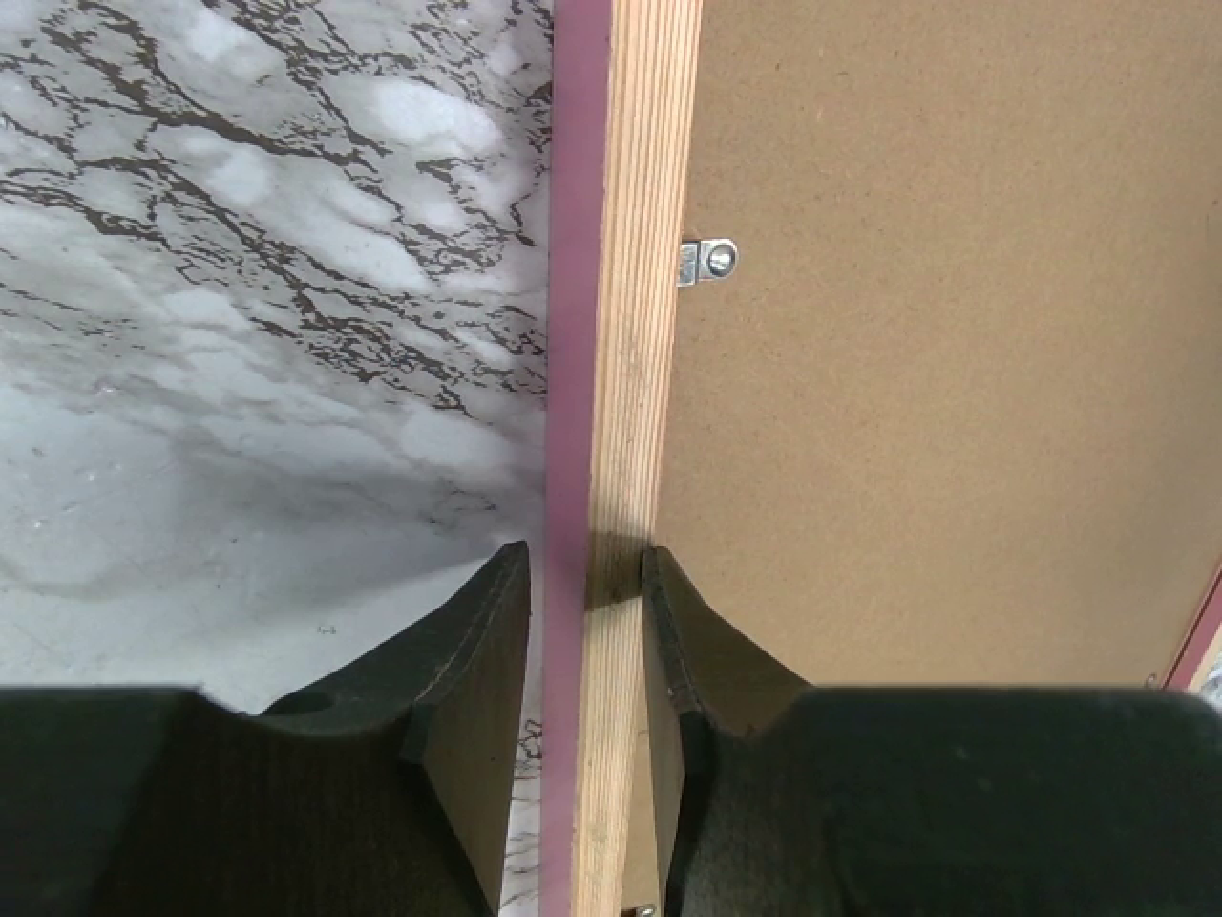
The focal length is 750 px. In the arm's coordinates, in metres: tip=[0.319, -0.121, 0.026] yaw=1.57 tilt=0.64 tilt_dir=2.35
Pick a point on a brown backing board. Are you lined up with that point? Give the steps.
Brown backing board: at (944, 467)
Going straight down, the gripper lands at: (583, 562)
Offset right in the picture ≈ 0.112 m
Offset up in the picture ≈ -0.007 m, after correcting for the viewing angle (in raw pixels, the point is above the landing spot)
Picture right, in the arm's axes = (cos(yaw), sin(yaw)) = (cos(1.57), sin(1.57)) = (0.001, 1.000)
Picture up, in the arm's axes = (-sin(yaw), cos(yaw)) = (-1.000, 0.001)
Move = offset right × picture right + offset up × picture up = 0.112 × (0.001, 1.000) + (-0.007) × (-1.000, 0.001) = (0.007, 0.112) m
New position = tip + move = (0.319, -0.121) + (0.007, 0.112) = (0.326, -0.009) m
Length of the move = √(0.007² + 0.112²) = 0.112 m
Lined up (within 0.02 m)? 0.112 ≥ 0.02, so no
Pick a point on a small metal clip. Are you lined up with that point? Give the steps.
Small metal clip: at (711, 258)
Going straight down, the gripper lands at: (583, 562)
Offset right in the picture ≈ 0.030 m
Offset up in the picture ≈ 0.055 m
Picture right, in the arm's axes = (cos(yaw), sin(yaw)) = (cos(1.57), sin(1.57)) = (0.001, 1.000)
Picture up, in the arm's axes = (-sin(yaw), cos(yaw)) = (-1.000, 0.001)
Move = offset right × picture right + offset up × picture up = 0.030 × (0.001, 1.000) + 0.055 × (-1.000, 0.001) = (-0.055, 0.030) m
New position = tip + move = (0.319, -0.121) + (-0.055, 0.030) = (0.264, -0.091) m
Length of the move = √((-0.055)² + 0.030²) = 0.063 m
Lined up (within 0.02 m)? 0.063 ≥ 0.02, so no
